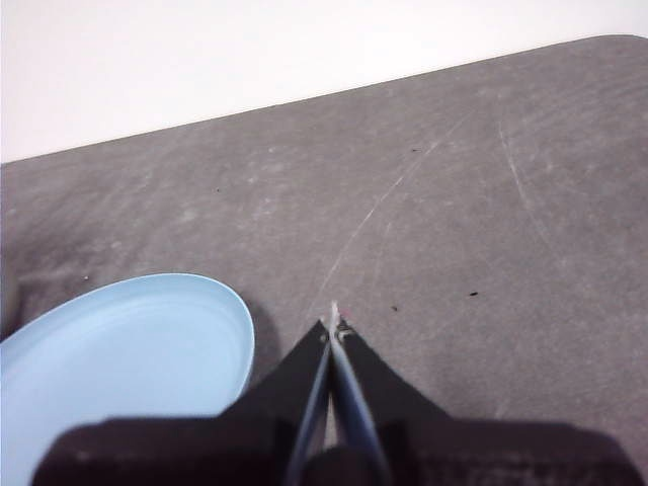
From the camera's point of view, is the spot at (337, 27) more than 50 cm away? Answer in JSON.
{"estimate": true}

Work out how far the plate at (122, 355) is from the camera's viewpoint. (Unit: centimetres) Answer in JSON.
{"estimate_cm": 31.5}

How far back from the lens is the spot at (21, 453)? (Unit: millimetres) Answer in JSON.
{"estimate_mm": 263}

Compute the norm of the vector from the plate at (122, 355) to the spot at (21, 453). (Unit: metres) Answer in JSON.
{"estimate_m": 0.077}

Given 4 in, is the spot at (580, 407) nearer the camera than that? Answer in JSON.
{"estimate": false}

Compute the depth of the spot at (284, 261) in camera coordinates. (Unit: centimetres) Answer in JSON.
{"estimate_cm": 37.7}

